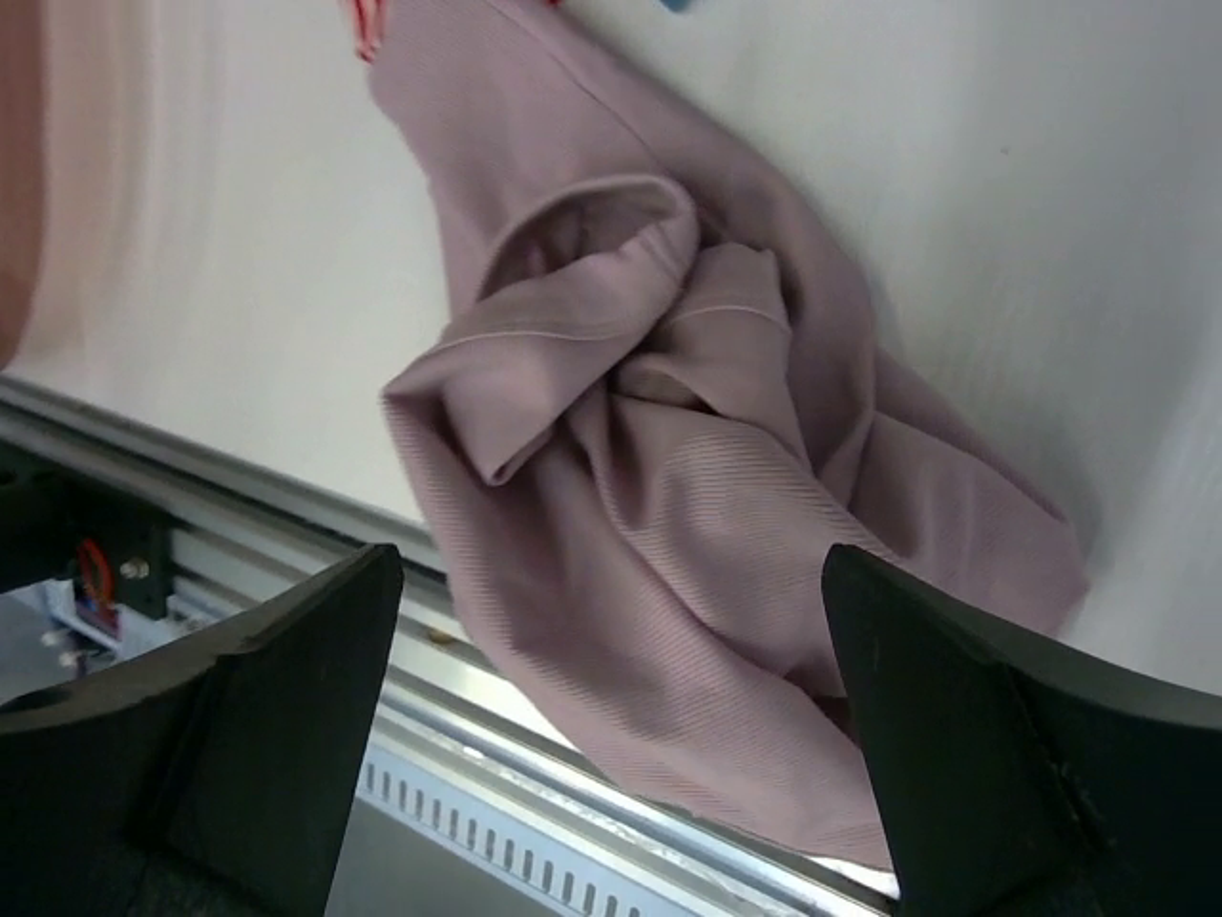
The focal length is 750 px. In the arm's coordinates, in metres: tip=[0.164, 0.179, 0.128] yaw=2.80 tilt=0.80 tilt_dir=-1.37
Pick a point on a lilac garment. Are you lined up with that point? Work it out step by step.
Lilac garment: pixel (655, 411)
Where the gripper would land if lowered straight down: (716, 498)
Offset right in the image ≈ -0.024 m
Offset up in the image ≈ 0.020 m
Image right, in the arm's axes = (cos(yaw), sin(yaw)) = (cos(2.80), sin(2.80)) = (-0.942, 0.335)
Image up, in the arm's axes = (-sin(yaw), cos(yaw)) = (-0.335, -0.942)
Move = offset right * image right + offset up * image up = -0.024 * (-0.942, 0.335) + 0.020 * (-0.335, -0.942) = (0.016, -0.027) m
Goal = tip + move = (0.164, 0.179) + (0.016, -0.027) = (0.180, 0.152) m
Distance to move = sqrt(0.016^2 + (-0.027)^2) = 0.031 m
Lined up (within 0.02 m)? 0.031 >= 0.02, so no
